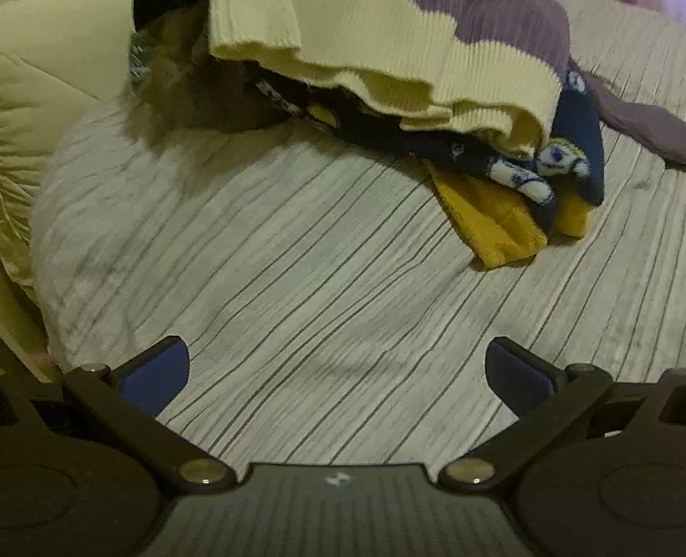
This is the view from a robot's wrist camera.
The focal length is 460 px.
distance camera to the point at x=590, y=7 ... 89.2 cm.
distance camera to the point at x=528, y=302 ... 29.9 cm.
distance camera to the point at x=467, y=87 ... 29.5 cm.
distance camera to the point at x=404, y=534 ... 5.1 cm.
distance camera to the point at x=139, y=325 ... 31.1 cm.
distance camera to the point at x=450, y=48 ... 30.4 cm.
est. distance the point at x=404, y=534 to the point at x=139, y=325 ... 30.4 cm.
